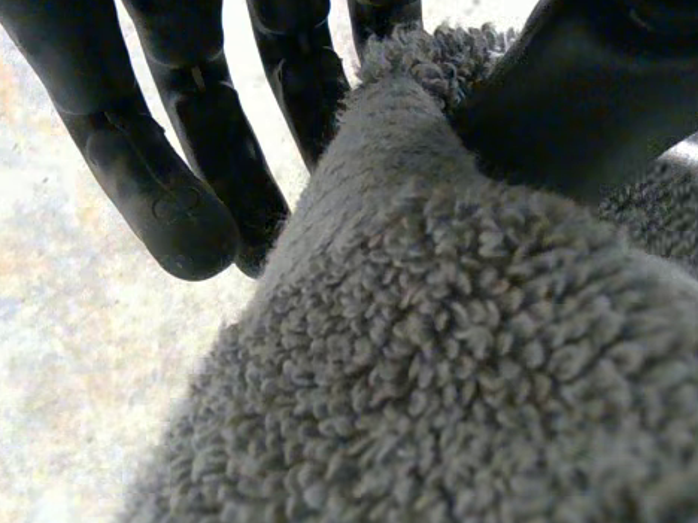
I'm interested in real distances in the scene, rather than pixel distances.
A straight line from the point at 0,39 to the point at 49,191 would be 15.8 cm long.
The camera depth at the point at 246,282 is 62.9 cm.
From the viewpoint of this photo, the point at 61,456 is 57.8 cm away.
